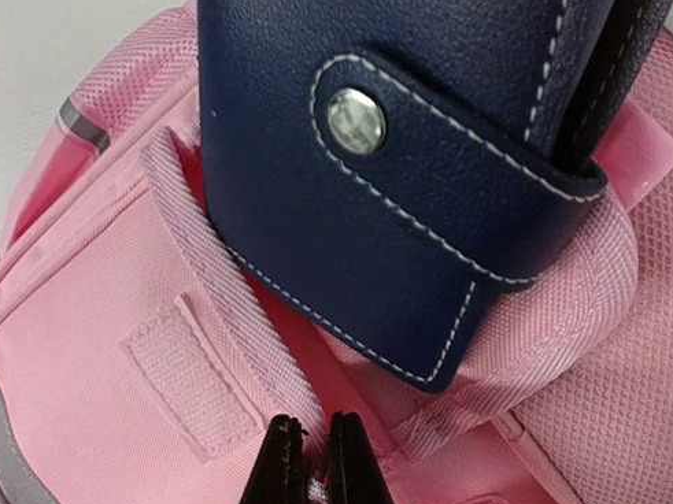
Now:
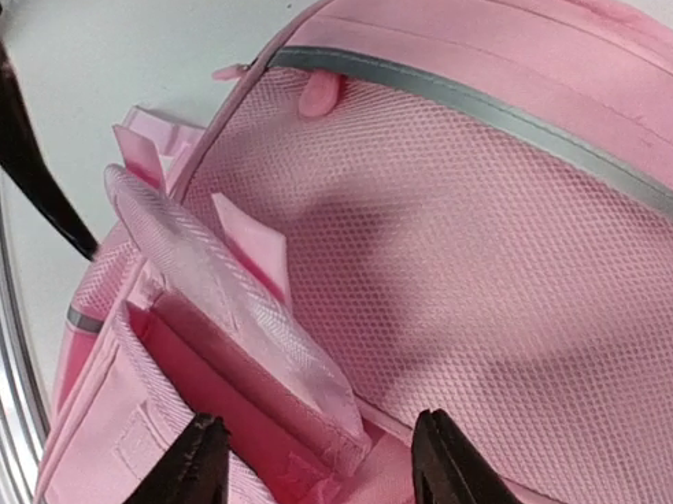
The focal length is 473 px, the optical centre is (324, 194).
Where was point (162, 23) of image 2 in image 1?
out of view
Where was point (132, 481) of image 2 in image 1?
[88, 408]
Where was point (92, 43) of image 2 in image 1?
out of view
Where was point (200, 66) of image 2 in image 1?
out of view
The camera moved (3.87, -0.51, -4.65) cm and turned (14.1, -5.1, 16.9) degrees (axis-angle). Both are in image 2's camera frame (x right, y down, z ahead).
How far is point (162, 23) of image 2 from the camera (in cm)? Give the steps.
Match in image 1: out of view, so can't triangulate
Depth by eye ≈ 37.5 cm
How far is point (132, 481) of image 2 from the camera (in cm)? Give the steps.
Match in image 1: (88, 408)
Lens distortion: too large to triangulate
Depth by eye ≈ 14.5 cm
